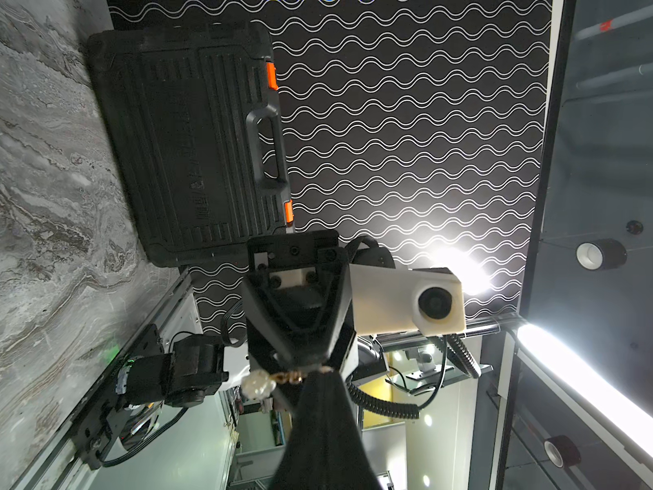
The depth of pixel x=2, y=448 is 26.1cm.
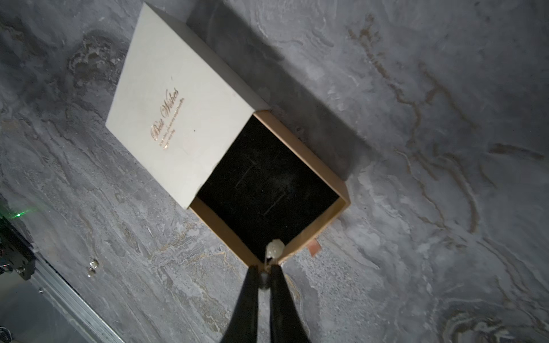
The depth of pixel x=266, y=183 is 14.0cm.
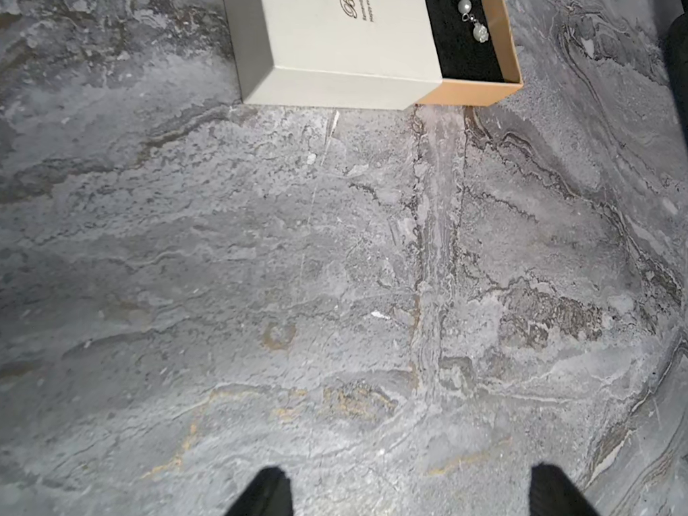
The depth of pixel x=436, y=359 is 24.3cm.
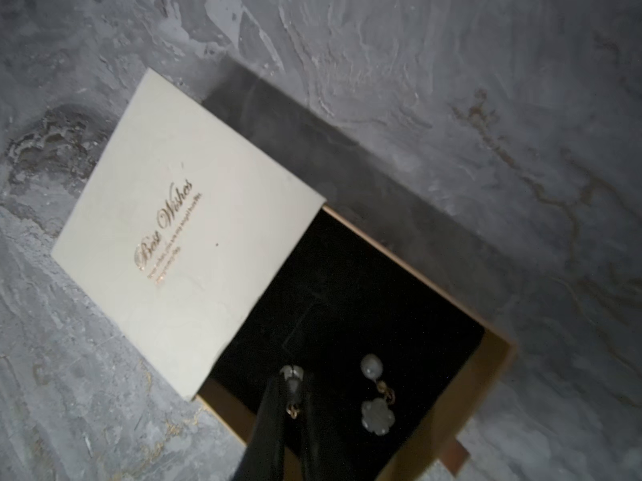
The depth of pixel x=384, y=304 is 10.9cm.
